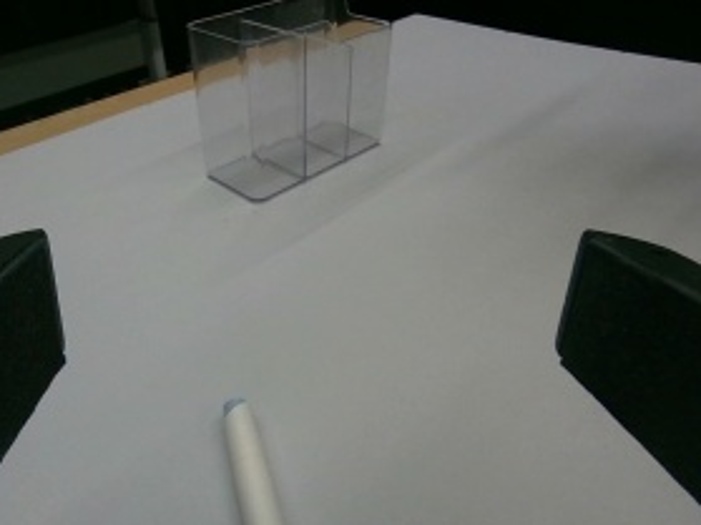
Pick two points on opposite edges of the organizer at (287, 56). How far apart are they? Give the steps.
Actual size: about 13.6 cm
Edge pixels: (200, 117), (387, 71)
Size in the image = sqrt((387 - 200)^2 + (117 - 71)^2) = 193 px
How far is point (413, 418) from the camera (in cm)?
22.3
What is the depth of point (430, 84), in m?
0.516
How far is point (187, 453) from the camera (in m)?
0.217
